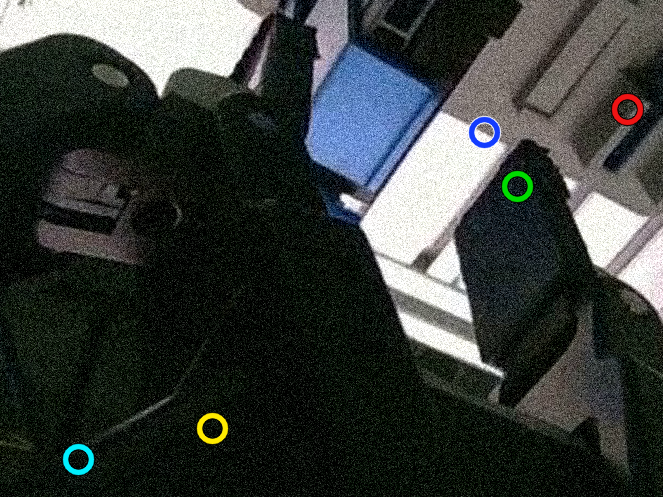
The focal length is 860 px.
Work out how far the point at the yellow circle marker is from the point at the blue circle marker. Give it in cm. 28.2
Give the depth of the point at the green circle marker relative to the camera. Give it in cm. 14.9
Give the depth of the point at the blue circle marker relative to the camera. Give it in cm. 34.4
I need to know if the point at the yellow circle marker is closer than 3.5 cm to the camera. No.
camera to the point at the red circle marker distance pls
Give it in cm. 31.6
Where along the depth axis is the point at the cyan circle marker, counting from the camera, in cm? 7.1
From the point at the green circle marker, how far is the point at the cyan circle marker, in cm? 9.8
